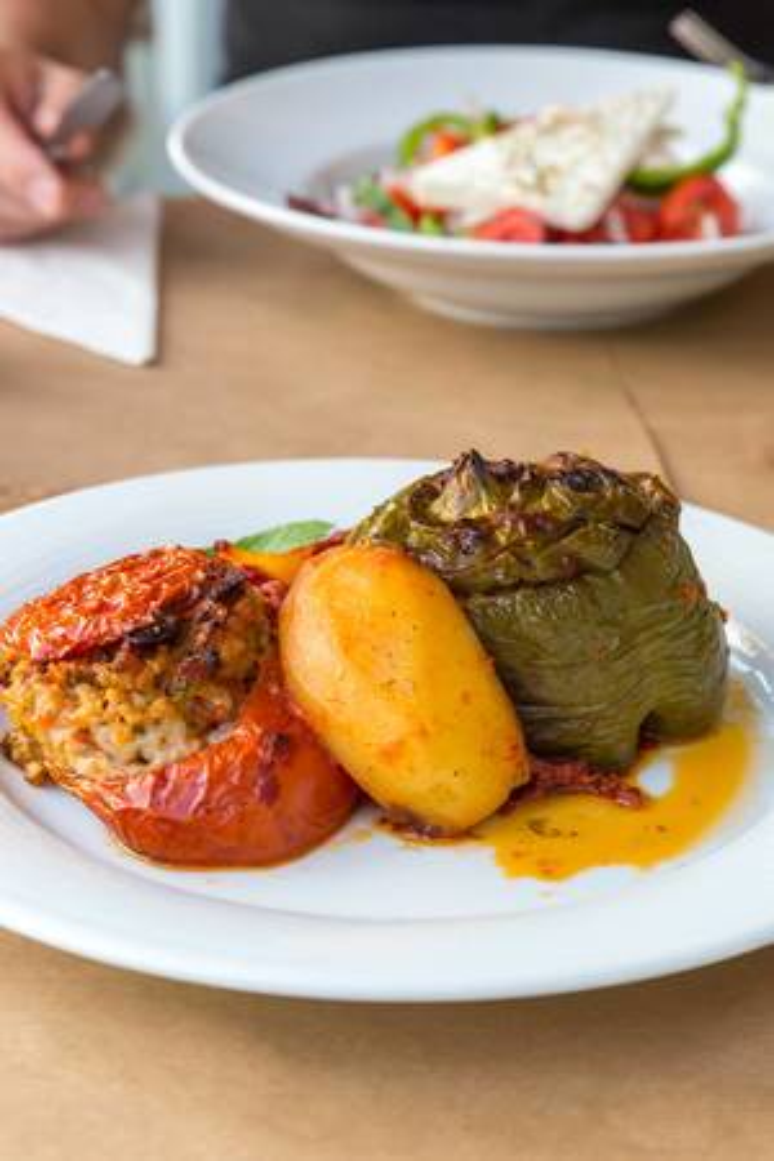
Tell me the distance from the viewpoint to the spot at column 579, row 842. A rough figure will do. 671 millimeters
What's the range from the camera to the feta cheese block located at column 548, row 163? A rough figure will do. 1005 millimeters
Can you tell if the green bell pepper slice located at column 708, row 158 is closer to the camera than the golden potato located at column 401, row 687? no
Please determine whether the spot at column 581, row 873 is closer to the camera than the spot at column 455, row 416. yes
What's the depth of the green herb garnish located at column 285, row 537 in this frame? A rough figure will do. 737 millimeters
